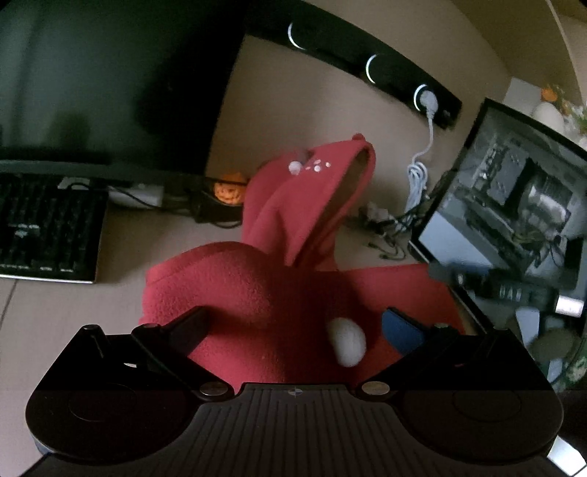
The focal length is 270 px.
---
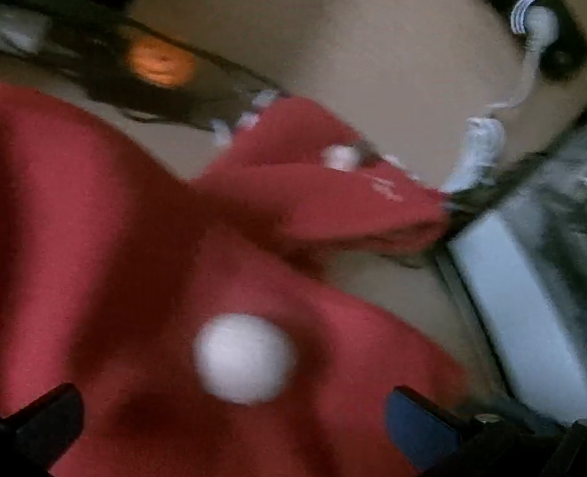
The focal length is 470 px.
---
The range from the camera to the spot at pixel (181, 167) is 15.0 in.
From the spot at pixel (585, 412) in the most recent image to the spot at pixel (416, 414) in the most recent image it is 16.1 in.
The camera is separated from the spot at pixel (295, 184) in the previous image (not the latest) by 12.2 in.
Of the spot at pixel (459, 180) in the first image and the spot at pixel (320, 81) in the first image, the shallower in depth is the spot at pixel (320, 81) in the first image.
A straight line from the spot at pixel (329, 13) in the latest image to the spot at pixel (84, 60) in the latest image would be 9.1 in long.
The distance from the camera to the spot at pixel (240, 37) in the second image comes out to 16.7 in.
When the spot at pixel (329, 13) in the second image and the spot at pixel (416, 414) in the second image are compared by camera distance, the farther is the spot at pixel (329, 13) in the second image.
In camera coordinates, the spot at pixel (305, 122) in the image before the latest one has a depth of 16.9 in.
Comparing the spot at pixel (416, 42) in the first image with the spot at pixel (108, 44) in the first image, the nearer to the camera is the spot at pixel (108, 44) in the first image.
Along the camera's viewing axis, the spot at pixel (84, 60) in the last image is 14.3 in out.
